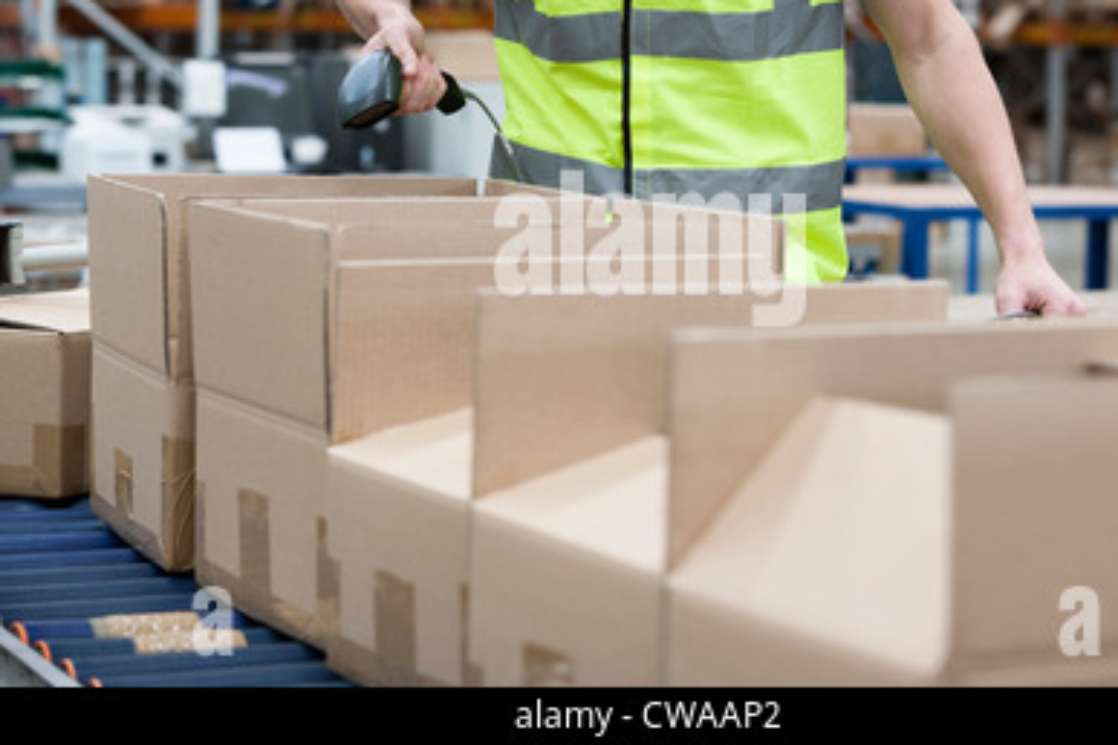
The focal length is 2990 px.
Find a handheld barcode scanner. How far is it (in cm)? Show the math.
Location: (385, 99)
Edges: (342, 82), (509, 142)
Apparent size = sqrt((509 - 342)**2 + (142 - 82)**2) = 177 px
Actual size ~ 17.0 cm
Depth = focal length * actual size / apparent size = 2990 * 17.0 / 177 = 287.2 cm
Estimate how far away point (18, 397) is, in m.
2.991
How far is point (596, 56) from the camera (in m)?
2.986
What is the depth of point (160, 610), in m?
2.504
